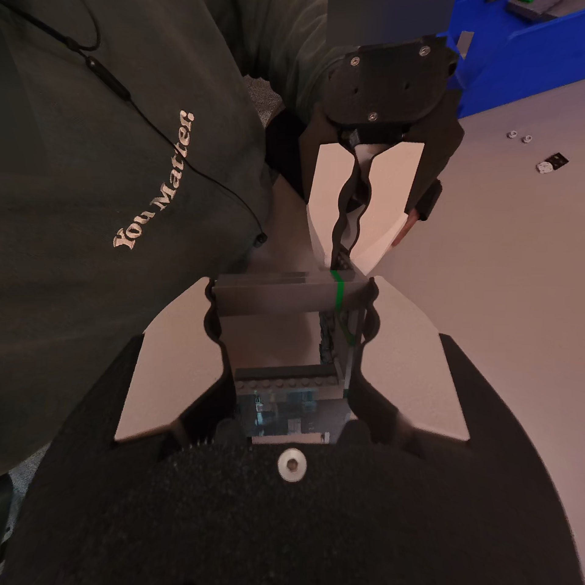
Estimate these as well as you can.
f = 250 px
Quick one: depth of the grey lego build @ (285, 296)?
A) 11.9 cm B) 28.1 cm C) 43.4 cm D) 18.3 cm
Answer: A
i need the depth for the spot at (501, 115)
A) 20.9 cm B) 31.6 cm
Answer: B
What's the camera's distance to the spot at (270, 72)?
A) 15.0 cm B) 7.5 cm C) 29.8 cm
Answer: C
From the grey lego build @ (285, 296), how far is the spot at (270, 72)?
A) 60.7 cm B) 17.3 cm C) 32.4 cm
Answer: C
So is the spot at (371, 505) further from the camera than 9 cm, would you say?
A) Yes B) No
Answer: B
